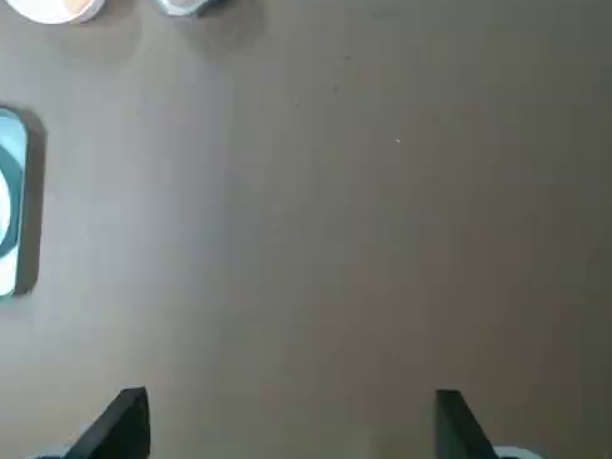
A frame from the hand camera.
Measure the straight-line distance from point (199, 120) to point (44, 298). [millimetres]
around 310 mm

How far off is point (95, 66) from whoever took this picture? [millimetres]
around 601 mm

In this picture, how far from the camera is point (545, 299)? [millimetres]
around 633 mm

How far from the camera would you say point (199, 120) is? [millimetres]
around 608 mm

